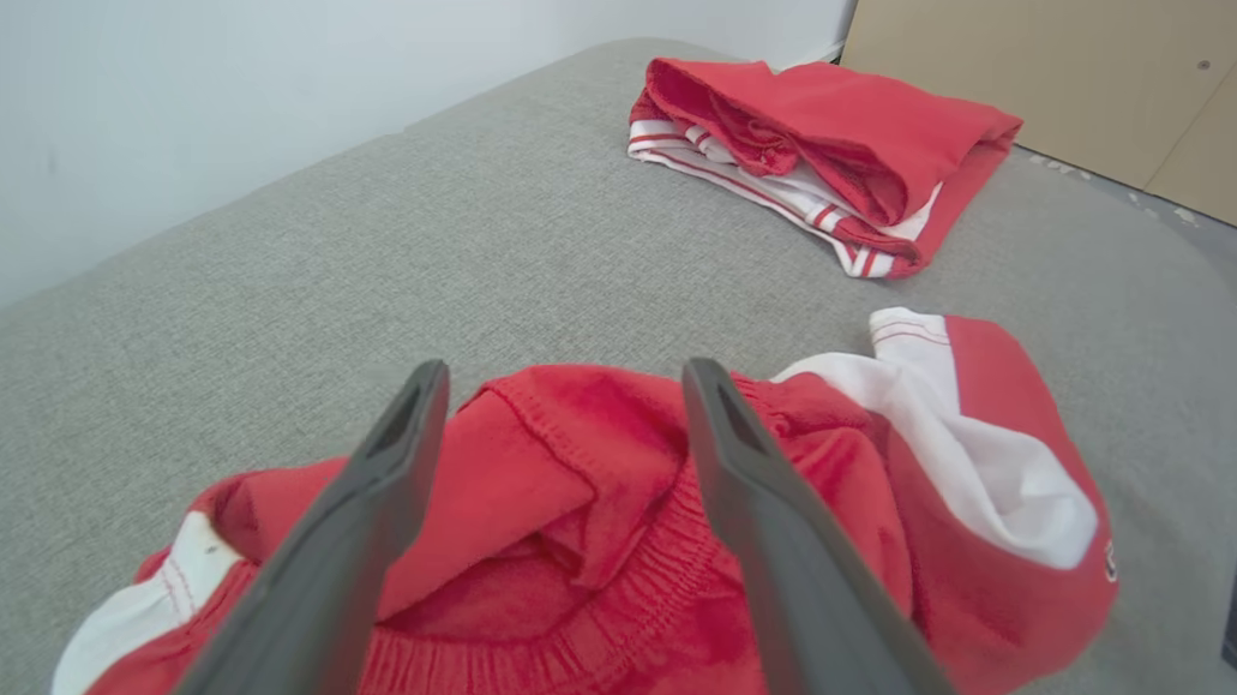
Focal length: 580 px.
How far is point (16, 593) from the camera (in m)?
0.169
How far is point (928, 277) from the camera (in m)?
0.280
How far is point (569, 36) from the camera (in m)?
0.660
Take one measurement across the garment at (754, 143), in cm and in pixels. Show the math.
Actual size ≈ 19.6 cm
Edges: (632, 109), (966, 203)
Size in pixels = √((966 - 632)² + (203 - 109)²) = 347 px
